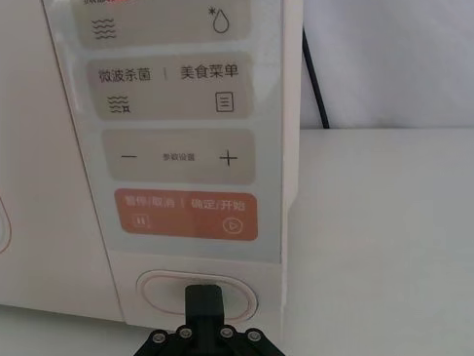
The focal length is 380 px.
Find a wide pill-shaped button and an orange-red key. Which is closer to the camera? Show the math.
Wide pill-shaped button: pixel (162, 296), depth ≈ 18.1 cm
Orange-red key: pixel (186, 216), depth ≈ 15.5 cm
Comparison: 15.5 < 18.1
Answer: orange-red key
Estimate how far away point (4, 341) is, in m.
0.218
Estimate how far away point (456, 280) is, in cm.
22.3
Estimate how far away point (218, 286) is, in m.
0.159
